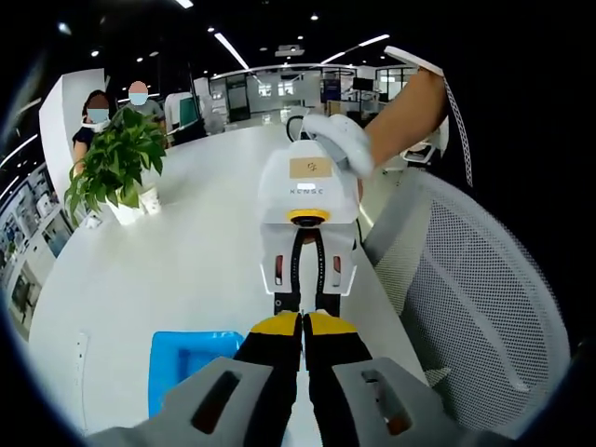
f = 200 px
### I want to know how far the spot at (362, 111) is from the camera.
around 4080 mm

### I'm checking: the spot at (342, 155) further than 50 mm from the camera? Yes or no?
yes

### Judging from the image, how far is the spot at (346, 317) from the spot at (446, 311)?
around 145 mm

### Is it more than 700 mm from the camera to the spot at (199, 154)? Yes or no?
yes

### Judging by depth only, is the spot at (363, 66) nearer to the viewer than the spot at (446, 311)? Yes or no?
no

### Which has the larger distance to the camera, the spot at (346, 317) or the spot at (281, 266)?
the spot at (346, 317)

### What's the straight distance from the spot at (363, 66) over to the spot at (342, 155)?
around 5991 mm

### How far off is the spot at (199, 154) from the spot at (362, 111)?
around 4436 mm

